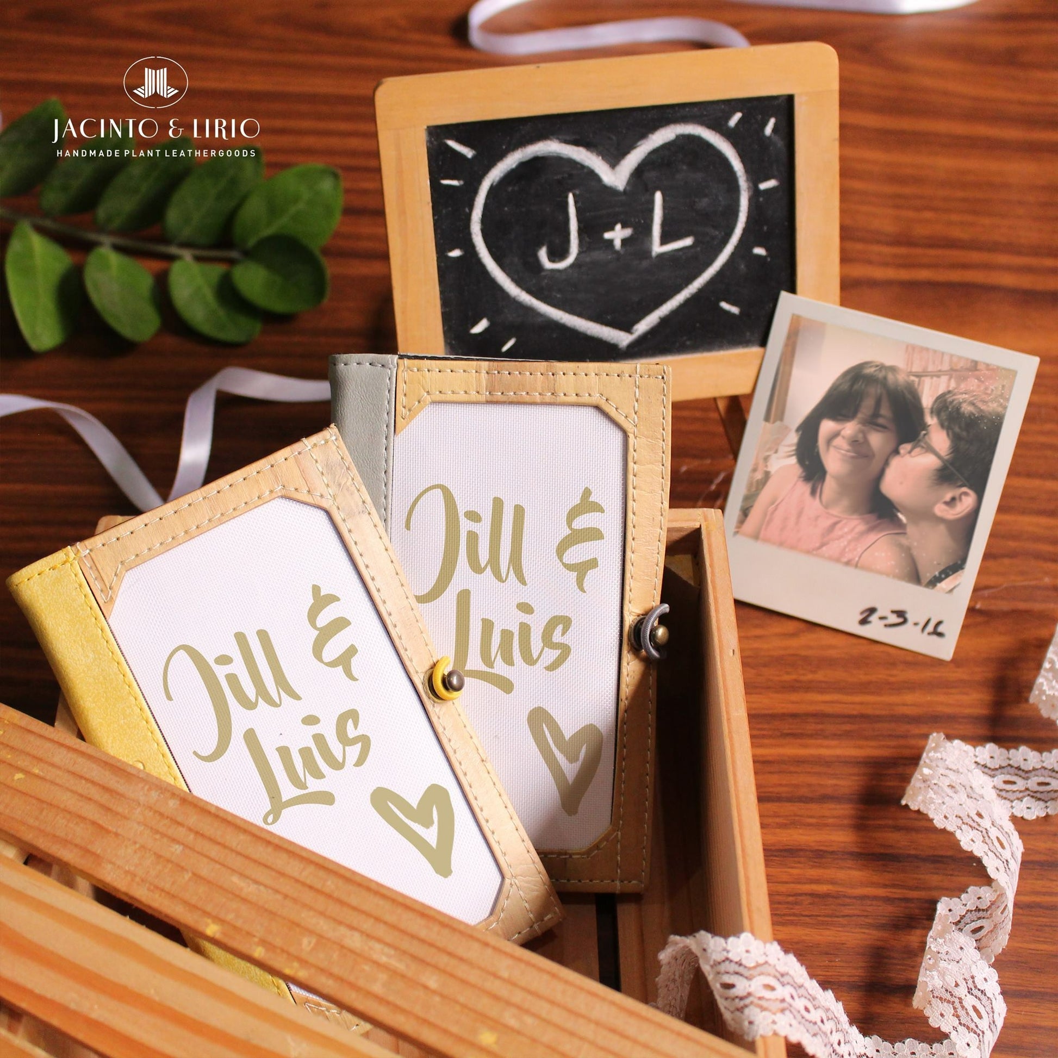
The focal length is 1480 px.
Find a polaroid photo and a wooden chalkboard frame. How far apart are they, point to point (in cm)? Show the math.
Polaroid photo: pixel (871, 472), depth ≈ 50.6 cm
Wooden chalkboard frame: pixel (609, 93), depth ≈ 47.3 cm
Difference across the image ≈ 15.1 cm
Depth difference = 50.6 − 47.3 = 3.3 cm
Distance = √(difference across the image² + depth difference²) = √(15.1² + 3.3²) = 15.5 cm
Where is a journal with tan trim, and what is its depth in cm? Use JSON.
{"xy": [287, 682], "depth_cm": 41.2}
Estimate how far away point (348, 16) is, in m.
0.581
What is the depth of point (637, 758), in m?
0.440
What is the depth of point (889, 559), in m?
0.506
